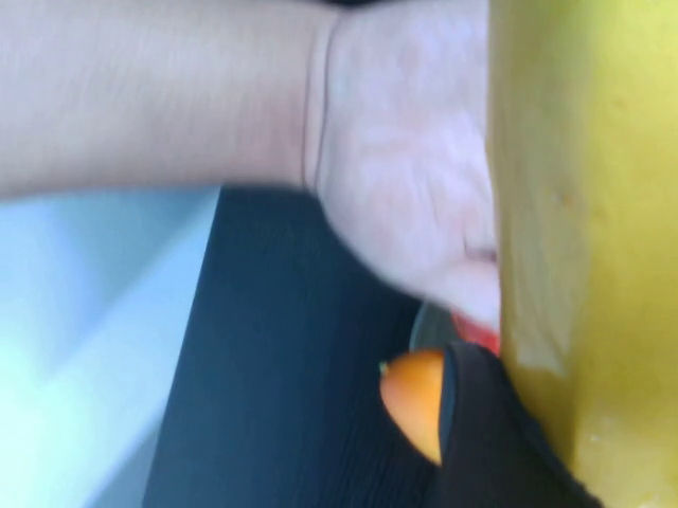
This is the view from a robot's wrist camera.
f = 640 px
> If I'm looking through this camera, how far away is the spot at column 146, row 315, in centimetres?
about 51.9 cm
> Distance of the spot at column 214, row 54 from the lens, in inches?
about 7.5 in
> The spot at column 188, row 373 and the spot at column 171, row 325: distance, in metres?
about 0.041 m
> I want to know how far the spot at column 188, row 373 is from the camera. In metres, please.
about 0.501 m
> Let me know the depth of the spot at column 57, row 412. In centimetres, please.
about 58.0 cm
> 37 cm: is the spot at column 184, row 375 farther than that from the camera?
yes
